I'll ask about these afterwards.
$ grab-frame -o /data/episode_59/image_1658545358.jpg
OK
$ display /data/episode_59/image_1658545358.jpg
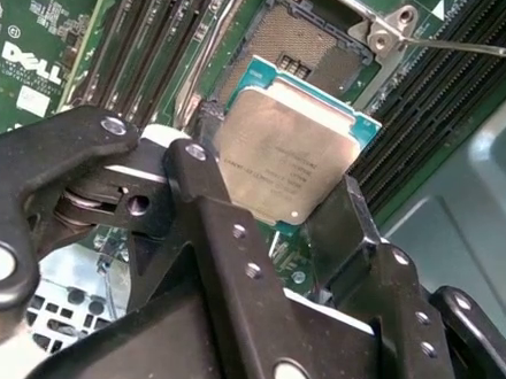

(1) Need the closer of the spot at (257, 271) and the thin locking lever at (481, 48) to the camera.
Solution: the spot at (257, 271)
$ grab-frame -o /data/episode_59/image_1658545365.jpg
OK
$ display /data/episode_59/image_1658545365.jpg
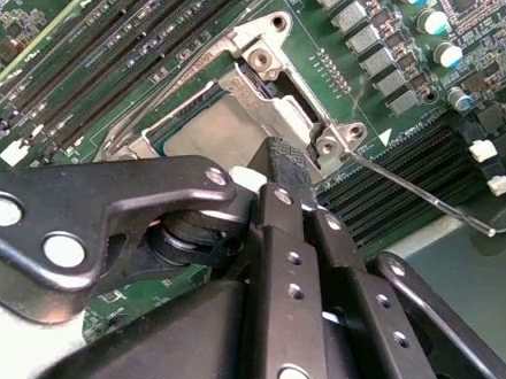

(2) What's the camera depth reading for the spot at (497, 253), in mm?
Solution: 193 millimetres
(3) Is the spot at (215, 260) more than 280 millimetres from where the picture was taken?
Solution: nope
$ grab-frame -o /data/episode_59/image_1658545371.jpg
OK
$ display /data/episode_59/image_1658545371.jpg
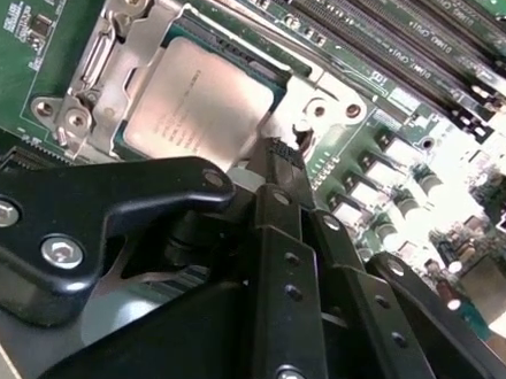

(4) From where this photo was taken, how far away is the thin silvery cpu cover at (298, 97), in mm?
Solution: 151 millimetres
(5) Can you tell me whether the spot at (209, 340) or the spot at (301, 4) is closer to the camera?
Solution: the spot at (209, 340)
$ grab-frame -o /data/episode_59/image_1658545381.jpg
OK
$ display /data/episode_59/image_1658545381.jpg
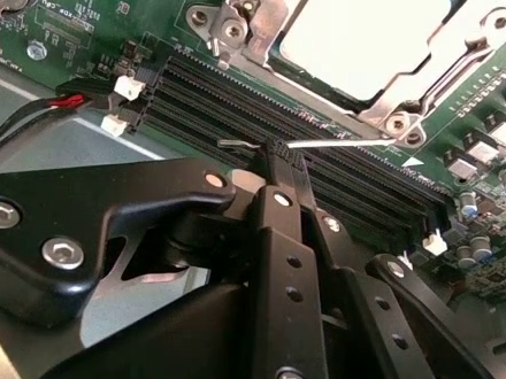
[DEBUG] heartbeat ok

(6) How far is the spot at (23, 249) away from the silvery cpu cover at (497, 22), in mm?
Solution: 146 millimetres
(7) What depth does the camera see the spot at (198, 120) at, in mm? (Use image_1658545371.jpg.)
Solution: 154 millimetres
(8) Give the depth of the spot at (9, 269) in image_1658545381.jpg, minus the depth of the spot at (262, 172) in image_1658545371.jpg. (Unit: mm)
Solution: -82 millimetres
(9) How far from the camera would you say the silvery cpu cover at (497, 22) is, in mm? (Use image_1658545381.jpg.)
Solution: 142 millimetres
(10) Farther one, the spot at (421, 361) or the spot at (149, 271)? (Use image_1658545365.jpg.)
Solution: the spot at (149, 271)
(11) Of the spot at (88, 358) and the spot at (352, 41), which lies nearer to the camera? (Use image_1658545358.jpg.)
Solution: the spot at (88, 358)
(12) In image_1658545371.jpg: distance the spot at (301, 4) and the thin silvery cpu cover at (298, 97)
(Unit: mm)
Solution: 29 millimetres
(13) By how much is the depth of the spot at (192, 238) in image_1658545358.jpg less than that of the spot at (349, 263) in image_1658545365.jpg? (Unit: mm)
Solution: 24 millimetres
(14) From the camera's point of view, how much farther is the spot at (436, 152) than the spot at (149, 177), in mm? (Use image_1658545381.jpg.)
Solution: 82 millimetres
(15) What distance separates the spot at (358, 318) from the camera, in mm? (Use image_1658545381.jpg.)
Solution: 89 millimetres
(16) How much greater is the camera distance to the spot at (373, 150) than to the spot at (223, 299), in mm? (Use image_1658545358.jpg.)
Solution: 149 millimetres
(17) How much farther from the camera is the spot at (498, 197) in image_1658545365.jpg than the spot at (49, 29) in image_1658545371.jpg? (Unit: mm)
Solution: 61 millimetres
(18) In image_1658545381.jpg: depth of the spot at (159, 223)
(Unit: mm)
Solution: 104 millimetres
